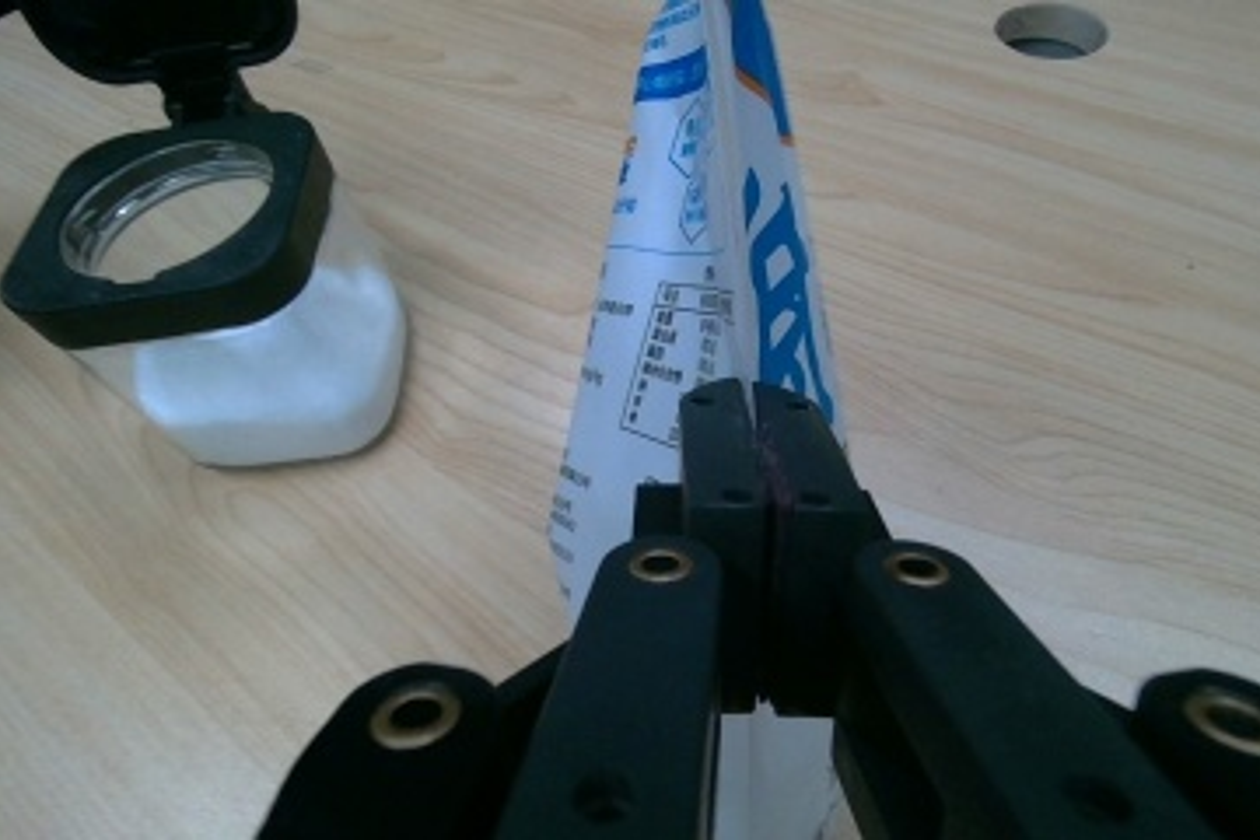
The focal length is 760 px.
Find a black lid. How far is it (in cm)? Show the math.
Pixel: (117, 40)
Endpoints: (47, 42), (288, 42)
Size in pixels = 288 − 47 = 241 px
Real size ≈ 6.5 cm
Depth = focal length × real size ÷ size in pixels = 760 × 6.5 ÷ 241 = 20.5 cm
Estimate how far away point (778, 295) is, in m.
0.13
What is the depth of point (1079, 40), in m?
0.35
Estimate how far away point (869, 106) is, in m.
0.33
